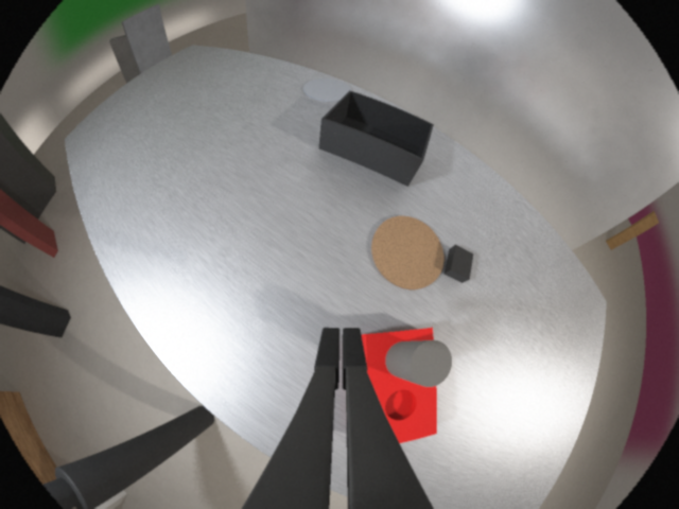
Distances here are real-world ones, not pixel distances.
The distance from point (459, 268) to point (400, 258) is 0.071 metres.
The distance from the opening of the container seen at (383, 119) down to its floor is 0.049 metres.
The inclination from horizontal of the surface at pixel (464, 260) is 0 degrees.
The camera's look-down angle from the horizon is 68 degrees.
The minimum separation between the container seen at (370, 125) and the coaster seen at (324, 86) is 0.049 metres.
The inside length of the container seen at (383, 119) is 0.124 metres.
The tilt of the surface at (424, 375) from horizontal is 0 degrees.
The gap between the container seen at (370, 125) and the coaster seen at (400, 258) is 0.049 metres.
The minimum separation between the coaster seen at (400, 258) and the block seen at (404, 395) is 0.042 metres.
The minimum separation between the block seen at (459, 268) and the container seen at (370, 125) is 0.096 metres.
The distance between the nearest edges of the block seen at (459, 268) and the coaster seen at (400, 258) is 0.005 metres.
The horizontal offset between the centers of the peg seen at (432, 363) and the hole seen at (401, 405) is 0.042 metres.
